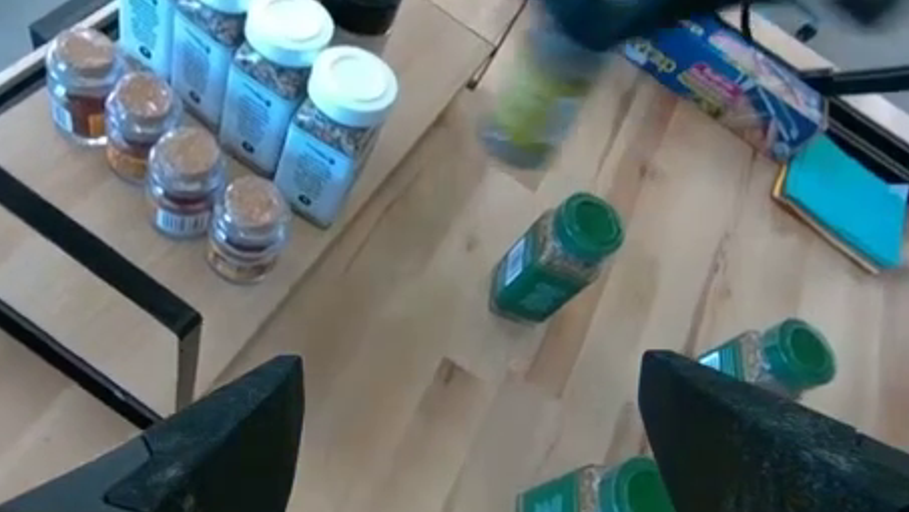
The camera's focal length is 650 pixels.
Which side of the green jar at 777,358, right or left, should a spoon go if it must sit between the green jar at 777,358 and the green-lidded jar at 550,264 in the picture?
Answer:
left
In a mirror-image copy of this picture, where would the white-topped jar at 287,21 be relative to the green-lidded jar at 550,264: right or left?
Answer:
right
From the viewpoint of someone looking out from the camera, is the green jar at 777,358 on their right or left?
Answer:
right
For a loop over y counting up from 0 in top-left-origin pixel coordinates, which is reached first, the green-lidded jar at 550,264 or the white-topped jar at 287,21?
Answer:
the white-topped jar
